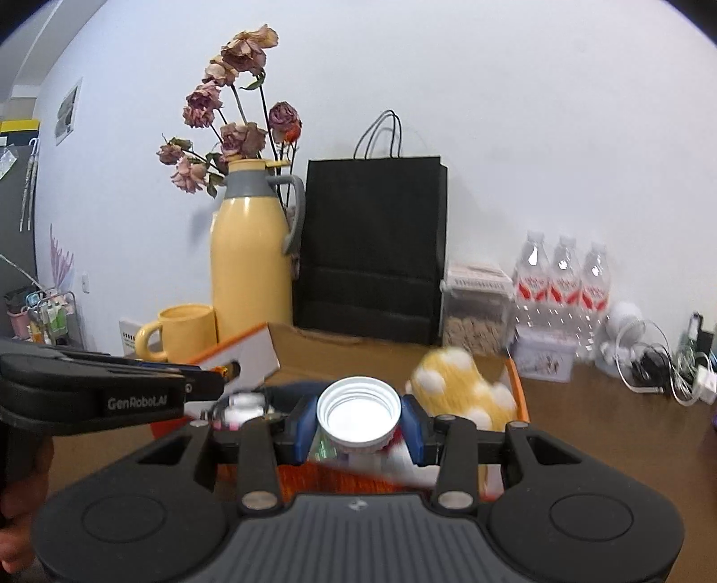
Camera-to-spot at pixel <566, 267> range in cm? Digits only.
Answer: 50.0
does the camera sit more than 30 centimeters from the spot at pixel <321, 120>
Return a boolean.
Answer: true
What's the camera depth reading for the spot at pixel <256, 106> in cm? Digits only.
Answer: 66.7
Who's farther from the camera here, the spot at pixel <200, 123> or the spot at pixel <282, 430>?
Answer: spot at pixel <200, 123>
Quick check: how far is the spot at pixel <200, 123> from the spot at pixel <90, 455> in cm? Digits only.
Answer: 61.8
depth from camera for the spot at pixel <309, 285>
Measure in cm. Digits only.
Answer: 61.5
